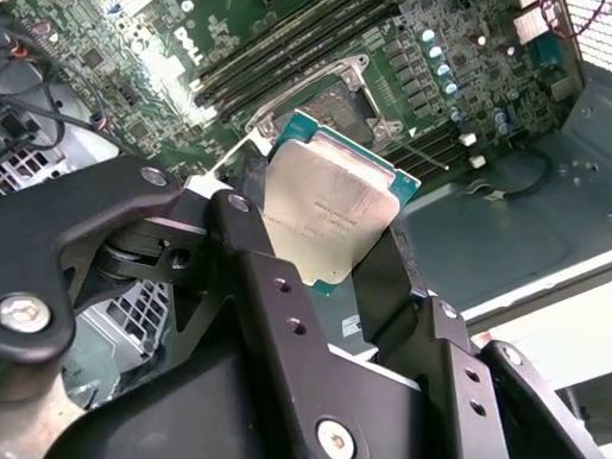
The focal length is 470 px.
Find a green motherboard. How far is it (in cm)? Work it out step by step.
Position in the image: (202, 56)
Endpoints: (82, 73), (572, 73)
Size in the image = 572 - 82 = 490 px
True size: about 34.0 cm
Depth = focal length * true size / size in the image = 470 * 34.0 / 490 = 32.6 cm
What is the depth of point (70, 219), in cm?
8.0
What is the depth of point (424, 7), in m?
0.308
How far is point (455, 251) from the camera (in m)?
0.314
